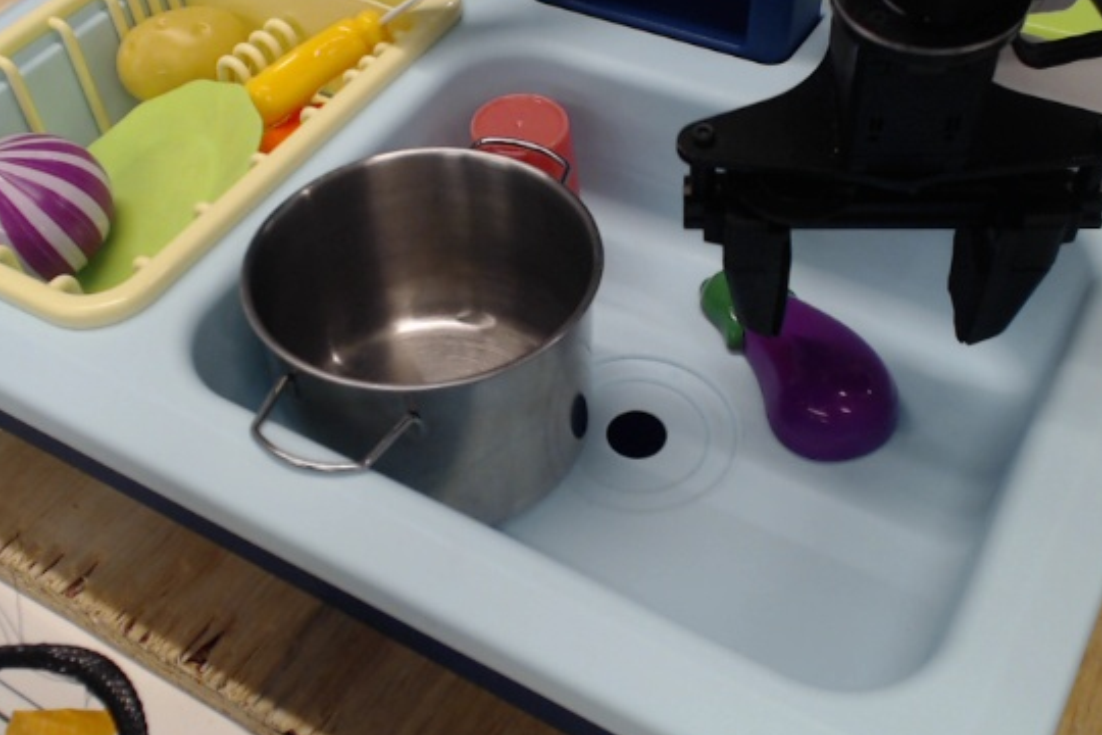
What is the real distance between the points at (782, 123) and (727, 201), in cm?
2.4
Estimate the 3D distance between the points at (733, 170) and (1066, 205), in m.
0.077
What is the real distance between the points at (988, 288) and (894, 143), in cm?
5.7
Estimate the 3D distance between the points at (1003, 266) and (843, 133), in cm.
5.7
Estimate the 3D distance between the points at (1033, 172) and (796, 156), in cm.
5.7
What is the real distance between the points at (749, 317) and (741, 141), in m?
0.055
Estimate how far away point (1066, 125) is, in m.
0.285
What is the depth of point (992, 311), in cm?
31.7
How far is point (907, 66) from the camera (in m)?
0.256
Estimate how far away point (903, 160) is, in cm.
27.8
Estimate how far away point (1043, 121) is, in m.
0.287
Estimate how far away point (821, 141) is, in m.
0.289
